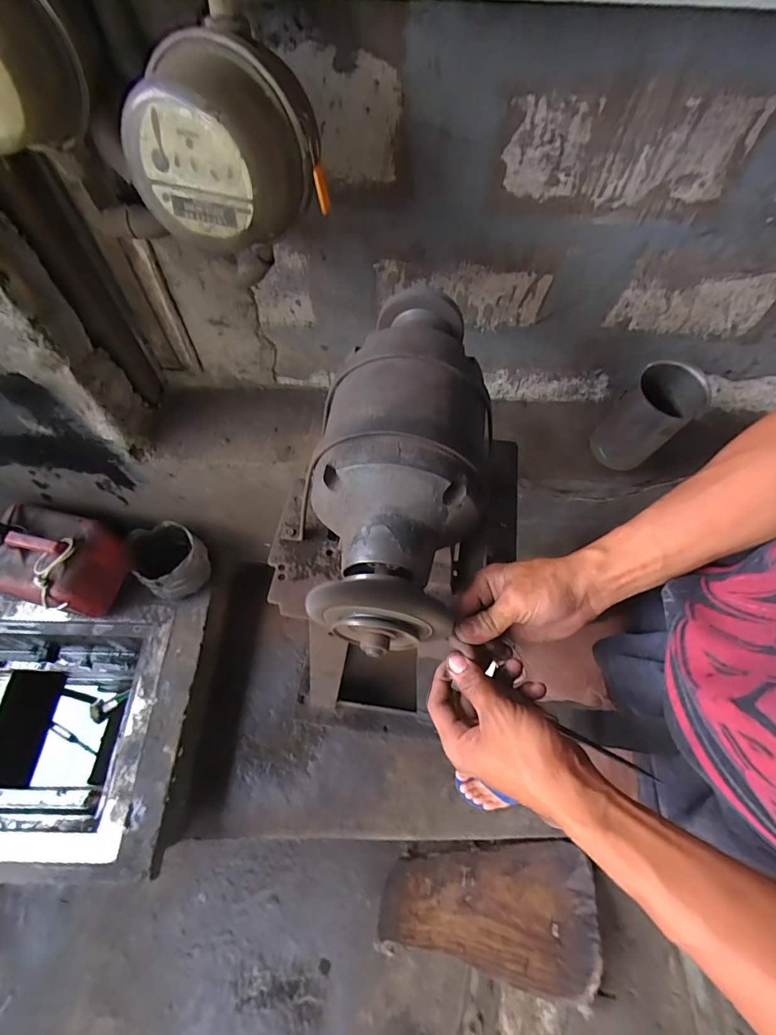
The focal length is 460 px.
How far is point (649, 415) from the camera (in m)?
0.822
